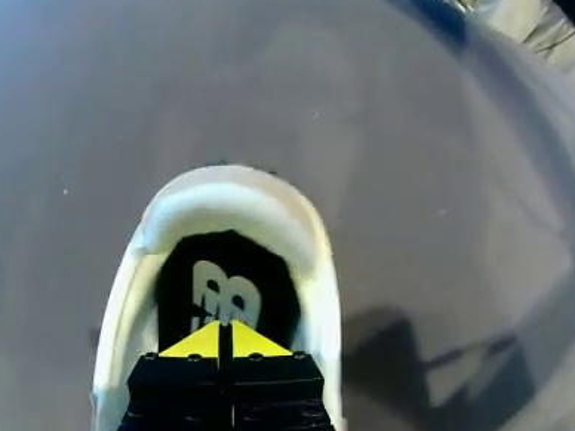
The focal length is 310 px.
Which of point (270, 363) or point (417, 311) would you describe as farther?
point (417, 311)

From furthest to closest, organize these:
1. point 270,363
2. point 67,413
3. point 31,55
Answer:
point 31,55, point 67,413, point 270,363

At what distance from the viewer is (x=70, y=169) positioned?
0.177 metres

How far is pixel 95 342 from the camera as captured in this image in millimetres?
157

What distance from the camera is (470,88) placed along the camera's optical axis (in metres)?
0.259

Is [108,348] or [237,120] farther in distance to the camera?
[237,120]

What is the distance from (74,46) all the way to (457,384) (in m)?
0.424

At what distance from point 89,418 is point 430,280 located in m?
0.251

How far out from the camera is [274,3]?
0.782ft

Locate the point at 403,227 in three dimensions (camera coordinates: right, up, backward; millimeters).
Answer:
(82, -9, -210)

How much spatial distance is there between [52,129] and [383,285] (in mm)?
262

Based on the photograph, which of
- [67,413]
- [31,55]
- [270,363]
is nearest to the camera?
[270,363]

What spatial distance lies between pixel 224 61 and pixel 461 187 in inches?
8.35

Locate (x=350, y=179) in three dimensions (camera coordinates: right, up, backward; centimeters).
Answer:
(4.3, 2.4, -21.0)

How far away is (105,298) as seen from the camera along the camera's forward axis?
6.50 inches

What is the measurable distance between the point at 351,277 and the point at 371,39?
207 millimetres

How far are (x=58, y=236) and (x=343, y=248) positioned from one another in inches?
7.40

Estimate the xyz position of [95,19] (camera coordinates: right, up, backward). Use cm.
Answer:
(-16.8, 18.2, -20.6)

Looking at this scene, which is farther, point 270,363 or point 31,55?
point 31,55

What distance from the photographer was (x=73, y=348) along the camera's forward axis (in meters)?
0.153

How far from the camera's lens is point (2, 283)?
0.149 metres

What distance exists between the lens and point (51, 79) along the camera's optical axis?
18.7cm

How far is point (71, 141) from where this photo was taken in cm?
18.1
